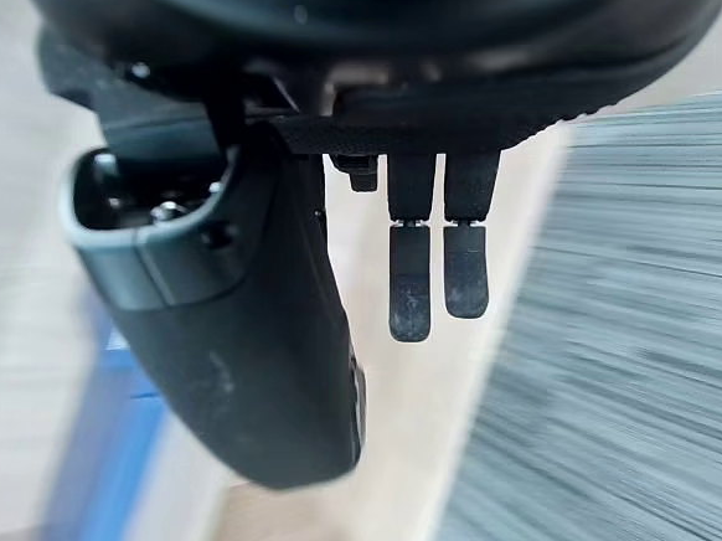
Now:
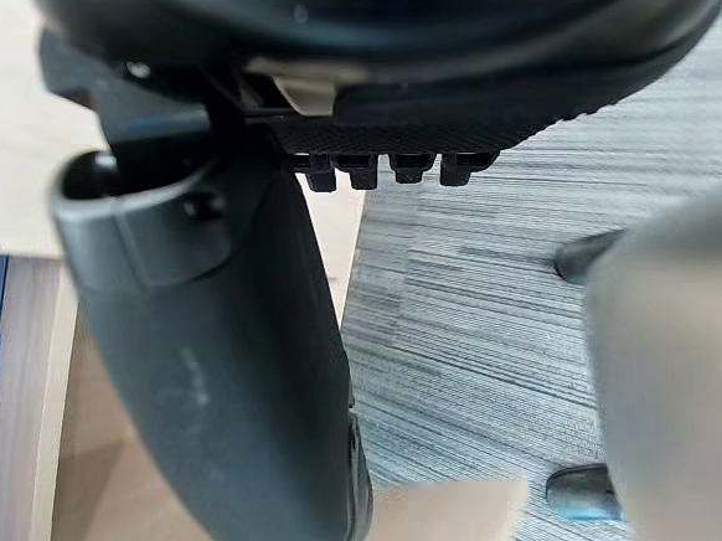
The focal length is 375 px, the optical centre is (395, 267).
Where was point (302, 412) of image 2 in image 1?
on the gripper
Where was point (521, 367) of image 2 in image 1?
[701, 509]
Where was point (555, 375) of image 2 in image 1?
out of view
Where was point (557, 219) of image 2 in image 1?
out of view
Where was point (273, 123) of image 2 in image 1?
on the gripper
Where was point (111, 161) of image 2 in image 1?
on the gripper
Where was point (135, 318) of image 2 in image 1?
on the gripper
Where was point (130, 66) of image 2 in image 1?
on the gripper
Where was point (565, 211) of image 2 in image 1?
out of view
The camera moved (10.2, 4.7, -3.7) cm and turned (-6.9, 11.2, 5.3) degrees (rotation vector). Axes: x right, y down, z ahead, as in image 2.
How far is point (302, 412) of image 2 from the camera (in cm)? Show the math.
In image 1: it moves with the camera, so can't triangulate
Depth by eye ≈ 6.4 cm
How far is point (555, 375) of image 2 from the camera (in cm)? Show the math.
In image 1: out of view, so can't triangulate
Depth by eye ≈ 55.9 cm
